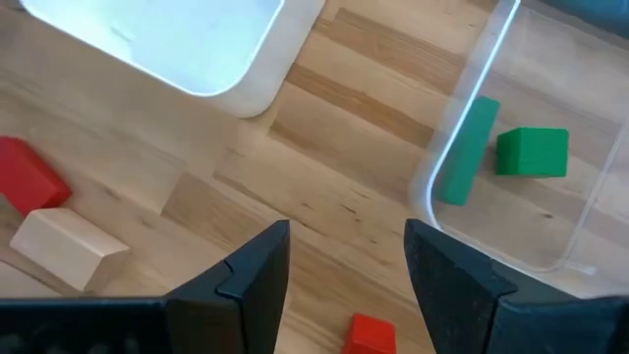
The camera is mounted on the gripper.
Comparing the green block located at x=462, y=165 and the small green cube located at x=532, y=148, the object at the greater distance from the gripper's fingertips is the small green cube.
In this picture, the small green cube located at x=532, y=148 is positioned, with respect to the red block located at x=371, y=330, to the right.
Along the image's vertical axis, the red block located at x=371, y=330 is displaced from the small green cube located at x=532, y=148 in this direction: down.
